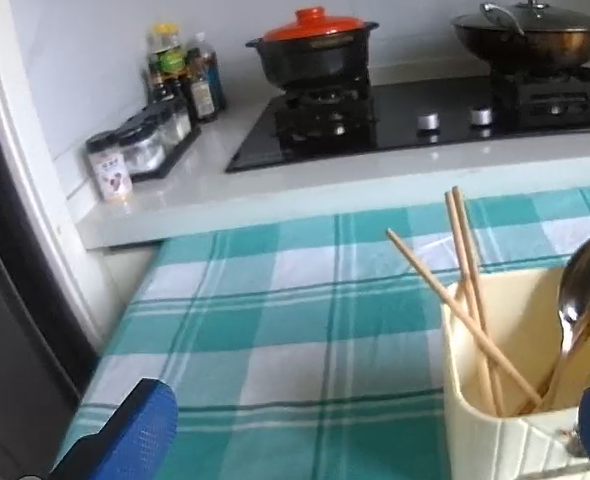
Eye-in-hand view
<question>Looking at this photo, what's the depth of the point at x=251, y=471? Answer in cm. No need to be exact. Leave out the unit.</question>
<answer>36</answer>
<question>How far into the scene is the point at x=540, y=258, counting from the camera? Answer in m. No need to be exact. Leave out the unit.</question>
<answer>0.51</answer>
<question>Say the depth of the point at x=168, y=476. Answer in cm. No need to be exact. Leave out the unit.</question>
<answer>37</answer>
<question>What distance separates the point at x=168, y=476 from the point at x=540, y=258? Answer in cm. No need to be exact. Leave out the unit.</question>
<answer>46</answer>
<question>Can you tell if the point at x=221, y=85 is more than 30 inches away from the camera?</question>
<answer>yes</answer>
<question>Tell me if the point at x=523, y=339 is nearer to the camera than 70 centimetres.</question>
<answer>yes</answer>
